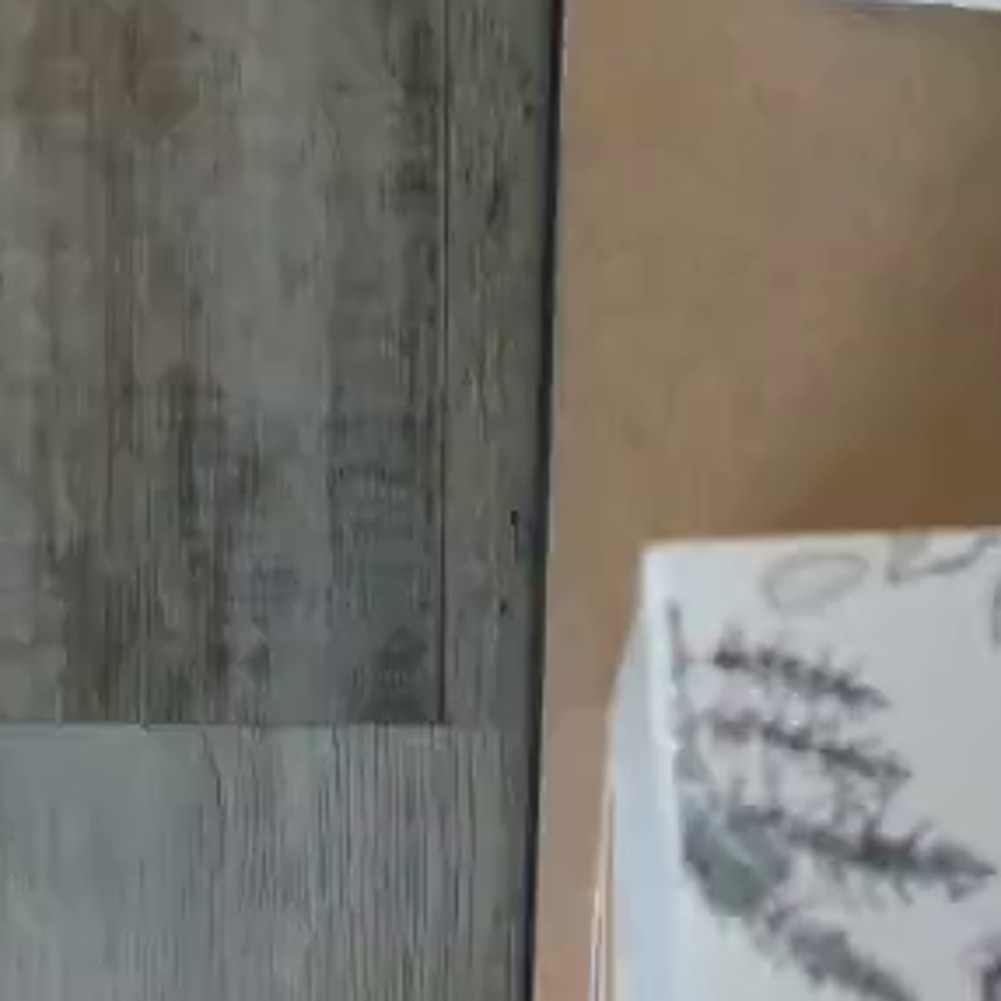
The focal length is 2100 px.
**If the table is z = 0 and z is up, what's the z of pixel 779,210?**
Its height is 0.0 cm.

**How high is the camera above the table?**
It's 29.5 cm up.

